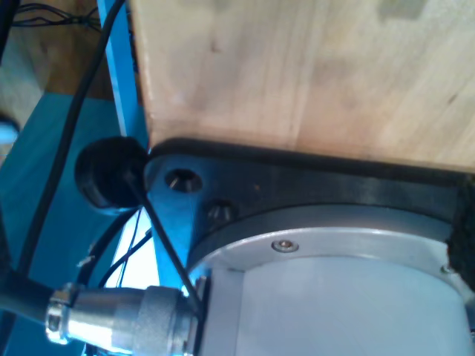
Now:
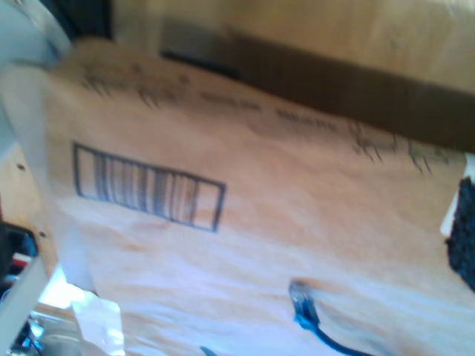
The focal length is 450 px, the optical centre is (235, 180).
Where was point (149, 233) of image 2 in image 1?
out of view
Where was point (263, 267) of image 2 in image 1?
out of view
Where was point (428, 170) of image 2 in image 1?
out of view
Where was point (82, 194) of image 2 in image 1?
out of view
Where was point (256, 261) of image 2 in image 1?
out of view
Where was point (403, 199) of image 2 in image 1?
out of view
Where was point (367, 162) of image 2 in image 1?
out of view
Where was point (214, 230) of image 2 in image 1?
out of view
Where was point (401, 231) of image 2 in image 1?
out of view
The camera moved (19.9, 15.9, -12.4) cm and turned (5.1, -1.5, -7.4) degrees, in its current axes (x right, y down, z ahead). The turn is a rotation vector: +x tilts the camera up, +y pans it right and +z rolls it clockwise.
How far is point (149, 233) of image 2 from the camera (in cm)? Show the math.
In image 1: out of view, so can't triangulate
Estimated depth: about 26.4 cm
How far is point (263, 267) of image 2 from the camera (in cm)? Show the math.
In image 1: out of view, so can't triangulate
Estimated depth: about 26.9 cm
